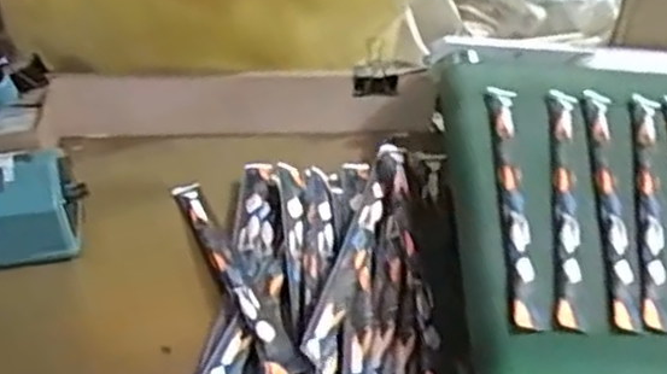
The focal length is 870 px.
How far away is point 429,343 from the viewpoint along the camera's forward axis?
2.155 ft

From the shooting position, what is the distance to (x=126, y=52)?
789 mm

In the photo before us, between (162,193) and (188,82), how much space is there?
0.344 ft

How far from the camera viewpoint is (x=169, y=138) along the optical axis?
838 mm

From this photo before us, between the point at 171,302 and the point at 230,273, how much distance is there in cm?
8.2

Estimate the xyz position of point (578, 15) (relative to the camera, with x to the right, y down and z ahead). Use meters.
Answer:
(0.320, -0.225, 1.125)

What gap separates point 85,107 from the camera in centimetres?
81.2

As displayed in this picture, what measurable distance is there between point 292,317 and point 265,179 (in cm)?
14.8

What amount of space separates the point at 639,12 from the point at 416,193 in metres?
0.265

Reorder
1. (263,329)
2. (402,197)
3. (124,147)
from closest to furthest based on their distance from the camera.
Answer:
1. (263,329)
2. (402,197)
3. (124,147)

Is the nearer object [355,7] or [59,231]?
[59,231]

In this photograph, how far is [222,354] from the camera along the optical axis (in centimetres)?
65.2

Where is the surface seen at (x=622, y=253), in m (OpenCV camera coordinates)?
(0.206, 0.048, 0.618)

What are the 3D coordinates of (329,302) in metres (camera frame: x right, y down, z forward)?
(-0.003, 0.088, 0.668)

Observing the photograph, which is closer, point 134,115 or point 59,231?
point 59,231

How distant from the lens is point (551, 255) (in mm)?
617

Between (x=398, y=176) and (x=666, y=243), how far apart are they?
231 mm

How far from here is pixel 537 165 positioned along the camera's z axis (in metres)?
0.673

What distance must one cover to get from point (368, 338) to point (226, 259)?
0.457 feet

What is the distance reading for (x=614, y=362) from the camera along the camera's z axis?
57.5 cm

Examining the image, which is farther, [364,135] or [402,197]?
[364,135]

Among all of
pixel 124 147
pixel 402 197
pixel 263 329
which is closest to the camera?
pixel 263 329

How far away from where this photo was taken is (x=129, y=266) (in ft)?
2.528
